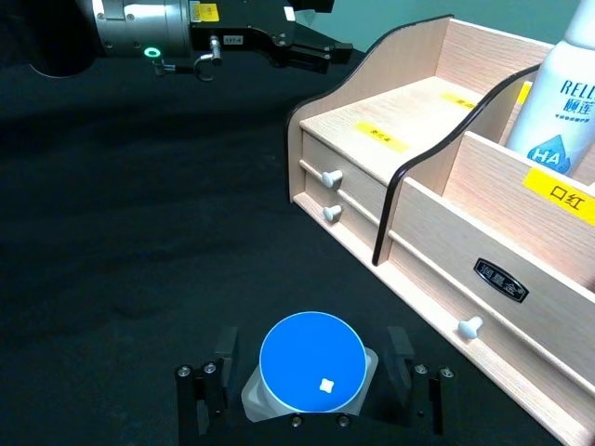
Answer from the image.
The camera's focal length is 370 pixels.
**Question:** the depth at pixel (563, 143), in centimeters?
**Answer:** 21.6 cm.

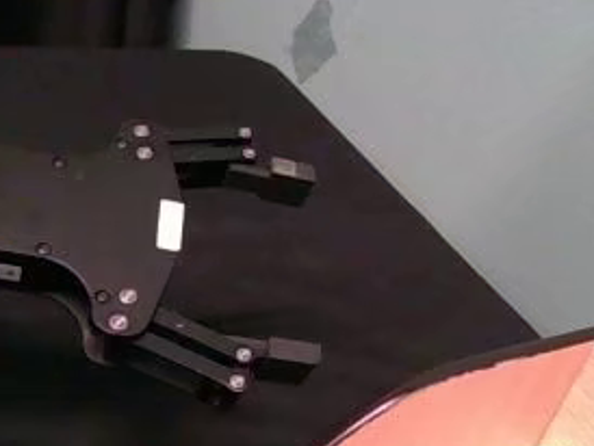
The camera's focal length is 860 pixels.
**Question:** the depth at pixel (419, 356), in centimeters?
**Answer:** 48.6 cm.

